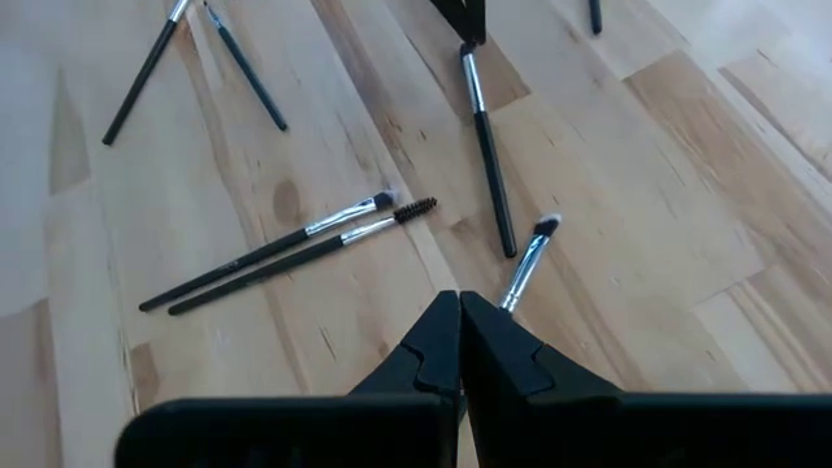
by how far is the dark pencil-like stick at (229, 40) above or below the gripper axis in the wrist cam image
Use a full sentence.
The end-effector-frame vertical offset from the gripper line to the dark pencil-like stick at (229, 40) comes out to 8 centimeters up.
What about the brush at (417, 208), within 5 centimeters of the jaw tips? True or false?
false
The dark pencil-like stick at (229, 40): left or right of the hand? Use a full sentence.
With respect to the fingers, the dark pencil-like stick at (229, 40) is located on the left.
